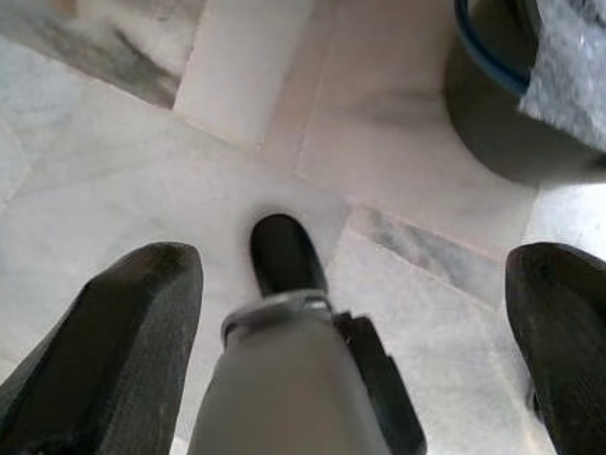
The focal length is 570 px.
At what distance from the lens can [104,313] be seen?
7.3cm

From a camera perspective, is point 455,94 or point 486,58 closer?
point 486,58

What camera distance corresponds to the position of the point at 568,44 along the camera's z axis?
0.328m

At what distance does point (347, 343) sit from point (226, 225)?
15.54 inches

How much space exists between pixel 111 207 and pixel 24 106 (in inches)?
6.02

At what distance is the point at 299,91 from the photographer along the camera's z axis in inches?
25.88

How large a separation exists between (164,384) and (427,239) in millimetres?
588

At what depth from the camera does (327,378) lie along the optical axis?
0.693 feet

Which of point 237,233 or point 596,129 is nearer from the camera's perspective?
point 596,129

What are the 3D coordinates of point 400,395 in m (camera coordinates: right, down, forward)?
(0.048, 0.083, 0.284)

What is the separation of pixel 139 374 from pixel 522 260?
0.065m

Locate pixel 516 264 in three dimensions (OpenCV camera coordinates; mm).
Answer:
(37, 6, 99)

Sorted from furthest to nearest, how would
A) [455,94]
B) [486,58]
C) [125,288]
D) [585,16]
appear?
[455,94], [486,58], [585,16], [125,288]

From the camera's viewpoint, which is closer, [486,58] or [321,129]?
[486,58]

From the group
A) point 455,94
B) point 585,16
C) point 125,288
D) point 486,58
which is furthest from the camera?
point 455,94

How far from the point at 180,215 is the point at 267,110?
0.509 feet

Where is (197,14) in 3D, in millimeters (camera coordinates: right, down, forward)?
(-122, -245, 660)

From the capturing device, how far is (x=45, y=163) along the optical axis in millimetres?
652

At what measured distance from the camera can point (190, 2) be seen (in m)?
0.660

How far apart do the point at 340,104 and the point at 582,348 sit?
0.601 metres

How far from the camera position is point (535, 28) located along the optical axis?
0.352 metres

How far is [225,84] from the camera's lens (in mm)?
657

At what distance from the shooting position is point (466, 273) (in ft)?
2.122
